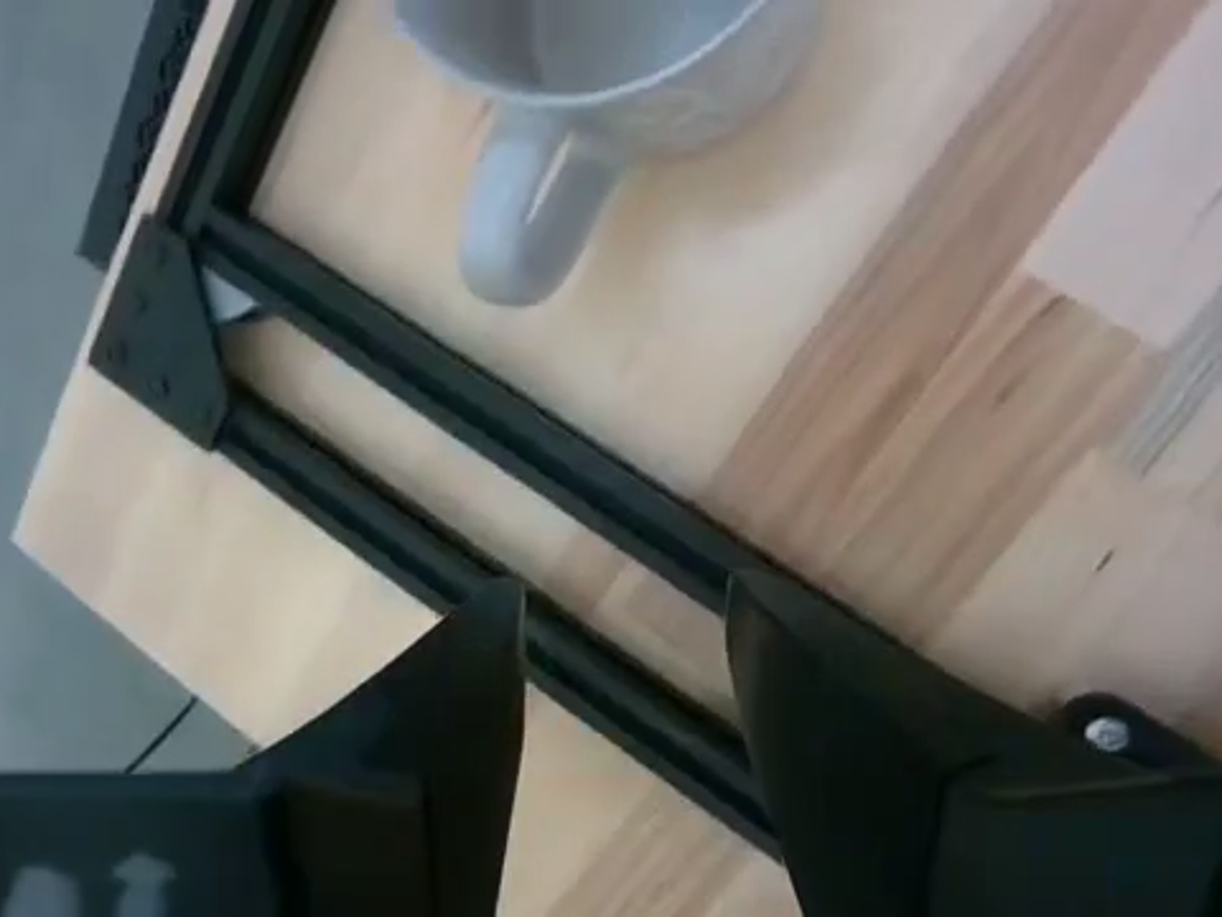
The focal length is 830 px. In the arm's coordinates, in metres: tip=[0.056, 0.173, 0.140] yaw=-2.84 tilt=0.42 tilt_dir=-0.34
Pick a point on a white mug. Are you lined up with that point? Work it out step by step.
White mug: pixel (647, 85)
Going straight down, the gripper lands at: (751, 479)
Error right in the picture ≈ -0.010 m
Error up in the picture ≈ 0.088 m
Picture right, in the arm's axes = (cos(yaw), sin(yaw)) = (cos(-2.84), sin(-2.84)) = (-0.955, -0.297)
Picture up, in the arm's axes = (-sin(yaw), cos(yaw)) = (0.297, -0.955)
Move = error right × picture right + error up × picture up = -0.010 × (-0.955, -0.297) + 0.088 × (0.297, -0.955) = (0.036, -0.081) m
New position = tip + move = (0.056, 0.173) + (0.036, -0.081) = (0.092, 0.092) m
Length of the move = √(0.036² + (-0.081)²) = 0.089 m
Lined up (within 0.02 m)? 0.089 ≥ 0.02, so no
